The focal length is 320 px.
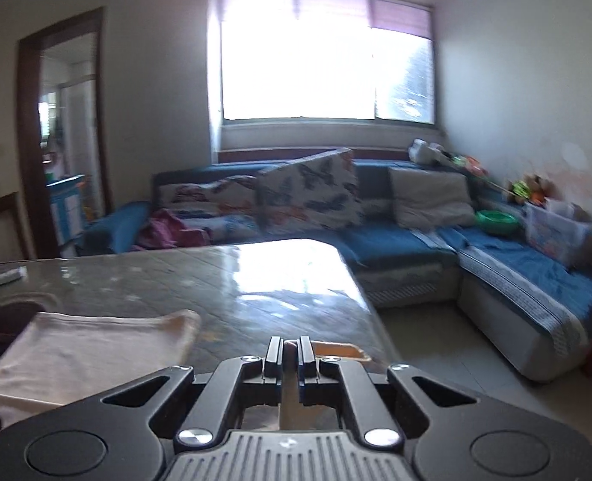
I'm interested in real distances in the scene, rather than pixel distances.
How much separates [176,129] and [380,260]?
1.52 m

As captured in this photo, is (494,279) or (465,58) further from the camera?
(465,58)

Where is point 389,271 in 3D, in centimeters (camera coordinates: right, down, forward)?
(44.5, 14.4, 147.1)

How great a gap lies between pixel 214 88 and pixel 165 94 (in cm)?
39.5

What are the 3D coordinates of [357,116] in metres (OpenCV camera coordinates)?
(0.563, -1.145, 2.736)

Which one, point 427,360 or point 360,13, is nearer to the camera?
point 427,360

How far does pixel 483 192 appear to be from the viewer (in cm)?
201.5

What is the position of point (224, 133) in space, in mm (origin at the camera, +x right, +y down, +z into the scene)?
(-584, -901, 2503)

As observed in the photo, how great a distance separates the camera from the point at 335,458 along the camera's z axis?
44 mm

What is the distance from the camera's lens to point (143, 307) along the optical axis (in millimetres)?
424

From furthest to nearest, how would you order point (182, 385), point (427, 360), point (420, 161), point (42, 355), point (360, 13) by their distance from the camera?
point (360, 13) → point (420, 161) → point (427, 360) → point (42, 355) → point (182, 385)

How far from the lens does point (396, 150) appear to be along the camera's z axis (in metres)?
2.46

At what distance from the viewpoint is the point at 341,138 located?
2.64m

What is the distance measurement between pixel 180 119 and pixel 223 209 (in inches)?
28.00

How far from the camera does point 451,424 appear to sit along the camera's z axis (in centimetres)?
5.4

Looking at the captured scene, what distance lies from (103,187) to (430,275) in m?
2.16

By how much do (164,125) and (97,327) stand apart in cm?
186.9

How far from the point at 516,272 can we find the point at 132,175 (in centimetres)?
231.3

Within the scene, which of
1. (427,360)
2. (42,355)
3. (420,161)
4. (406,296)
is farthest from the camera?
(420,161)

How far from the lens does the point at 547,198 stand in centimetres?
149.5

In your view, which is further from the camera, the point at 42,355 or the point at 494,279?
the point at 494,279

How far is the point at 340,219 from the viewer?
1.89 m

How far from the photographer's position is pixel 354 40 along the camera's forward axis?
97.82 inches
